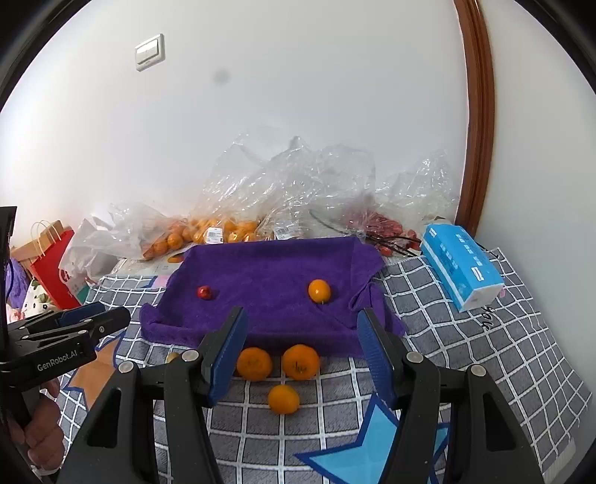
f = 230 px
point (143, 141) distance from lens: 43.4 centimetres
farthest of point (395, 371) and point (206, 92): Point (206, 92)
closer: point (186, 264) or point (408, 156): Point (186, 264)
